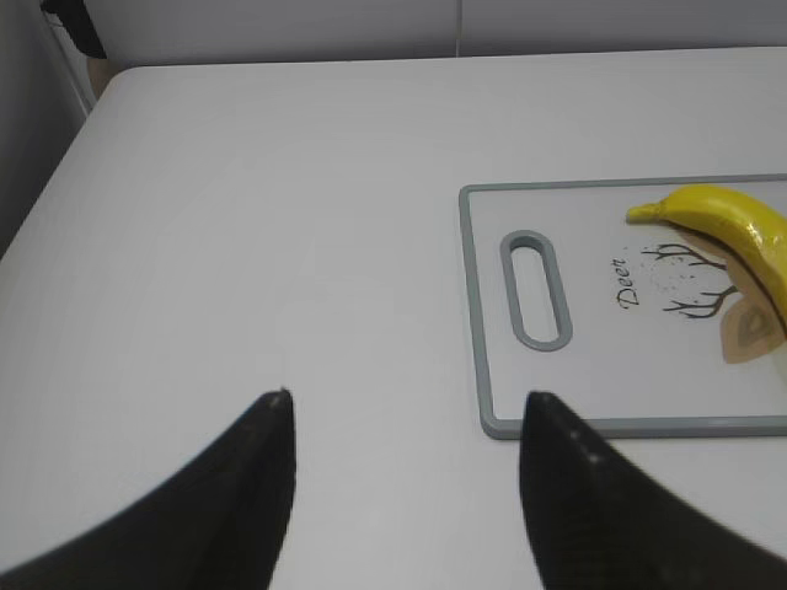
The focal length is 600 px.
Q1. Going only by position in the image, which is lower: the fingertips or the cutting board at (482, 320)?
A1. the fingertips

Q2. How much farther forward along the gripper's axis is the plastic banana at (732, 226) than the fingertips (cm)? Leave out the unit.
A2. 32.3

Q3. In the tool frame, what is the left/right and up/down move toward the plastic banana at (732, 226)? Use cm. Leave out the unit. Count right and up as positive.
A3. (23.7, -4.7)

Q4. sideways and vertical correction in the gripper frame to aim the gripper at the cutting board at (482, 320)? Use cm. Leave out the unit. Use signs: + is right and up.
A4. (5.7, -10.7)

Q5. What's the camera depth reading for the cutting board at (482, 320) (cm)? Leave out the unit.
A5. 43.0

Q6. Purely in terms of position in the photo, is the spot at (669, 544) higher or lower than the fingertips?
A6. lower

